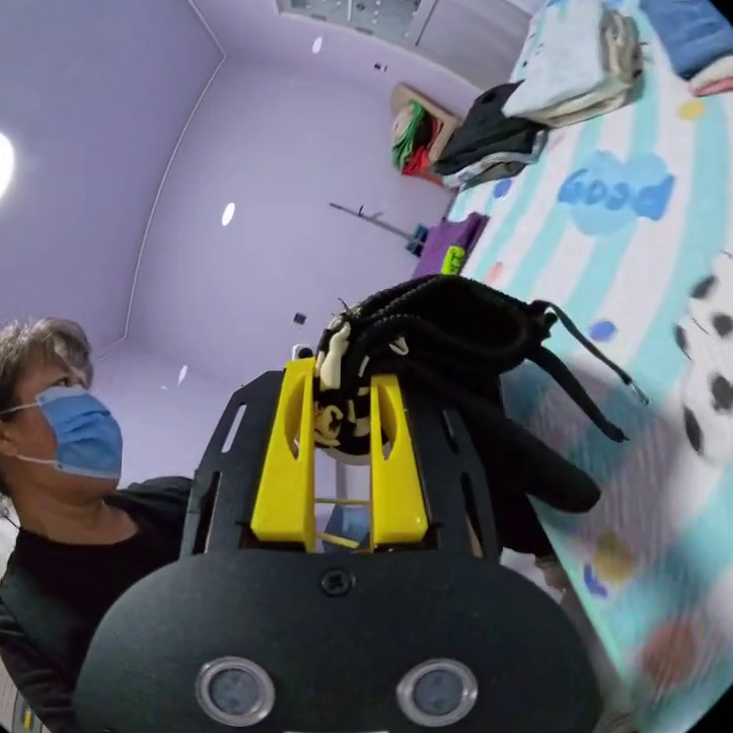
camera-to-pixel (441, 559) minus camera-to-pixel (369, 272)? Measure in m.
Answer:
-2.79 meters
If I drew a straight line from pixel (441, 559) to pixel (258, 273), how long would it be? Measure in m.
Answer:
3.14 meters
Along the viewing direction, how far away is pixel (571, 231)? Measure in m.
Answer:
0.40 meters
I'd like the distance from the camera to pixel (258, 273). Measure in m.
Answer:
2.79 meters
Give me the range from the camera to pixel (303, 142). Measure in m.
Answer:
2.28 meters
